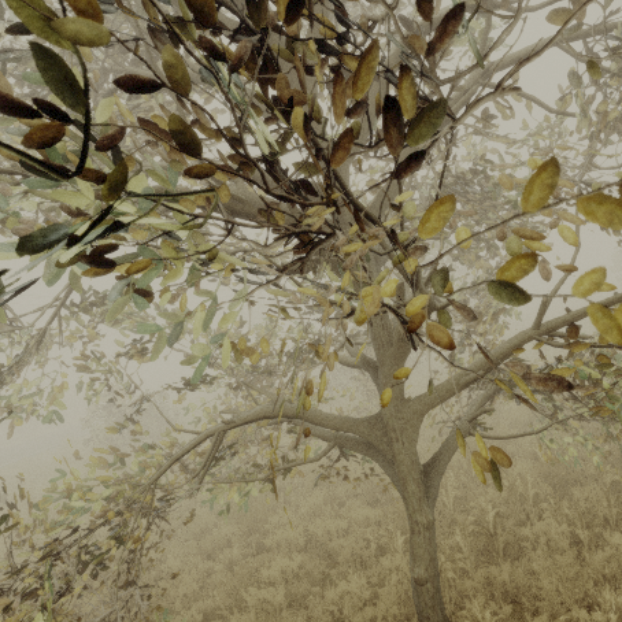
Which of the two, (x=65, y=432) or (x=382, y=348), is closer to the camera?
(x=382, y=348)

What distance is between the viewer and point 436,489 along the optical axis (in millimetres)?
4031

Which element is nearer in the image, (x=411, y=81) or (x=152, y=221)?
(x=411, y=81)

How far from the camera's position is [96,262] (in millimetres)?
1175

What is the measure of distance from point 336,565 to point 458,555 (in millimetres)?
2015

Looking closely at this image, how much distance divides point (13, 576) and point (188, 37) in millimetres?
3692

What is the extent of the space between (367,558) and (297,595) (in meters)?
1.05

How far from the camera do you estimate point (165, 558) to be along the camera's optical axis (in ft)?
25.4

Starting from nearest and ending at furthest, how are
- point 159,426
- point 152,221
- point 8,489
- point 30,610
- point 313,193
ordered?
point 152,221, point 313,193, point 30,610, point 8,489, point 159,426

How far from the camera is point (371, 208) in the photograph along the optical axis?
4.17 metres

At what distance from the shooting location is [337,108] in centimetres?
104

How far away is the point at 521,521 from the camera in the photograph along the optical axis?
5635 millimetres

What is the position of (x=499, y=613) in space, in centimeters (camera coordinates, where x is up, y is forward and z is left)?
(-302, 393, -188)

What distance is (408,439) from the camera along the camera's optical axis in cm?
390

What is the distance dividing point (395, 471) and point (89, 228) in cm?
376

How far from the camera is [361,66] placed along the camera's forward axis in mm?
940

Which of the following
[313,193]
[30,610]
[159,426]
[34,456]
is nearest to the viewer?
[313,193]

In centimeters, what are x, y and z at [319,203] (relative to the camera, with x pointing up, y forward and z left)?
(32, 137, -4)

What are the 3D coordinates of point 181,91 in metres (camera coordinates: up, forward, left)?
(0.44, 0.98, 0.26)

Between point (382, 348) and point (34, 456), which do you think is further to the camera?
point (34, 456)

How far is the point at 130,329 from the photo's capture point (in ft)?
20.9

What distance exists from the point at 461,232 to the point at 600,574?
501 cm

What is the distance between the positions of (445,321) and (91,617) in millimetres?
7582
